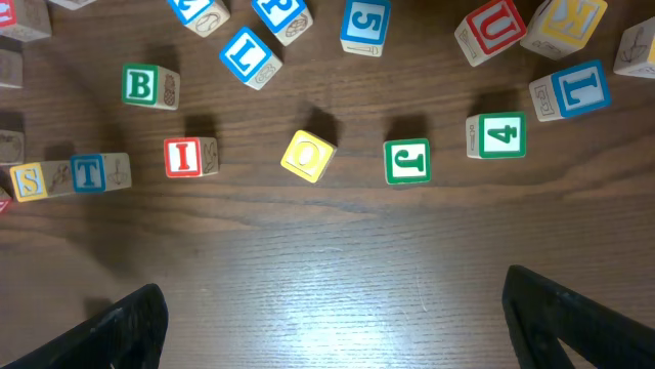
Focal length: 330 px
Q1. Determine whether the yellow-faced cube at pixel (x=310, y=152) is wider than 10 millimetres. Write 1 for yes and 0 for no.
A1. 1

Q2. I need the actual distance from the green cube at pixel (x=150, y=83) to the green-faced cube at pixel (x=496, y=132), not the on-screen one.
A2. 250 millimetres

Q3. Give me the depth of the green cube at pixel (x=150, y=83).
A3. 248 millimetres

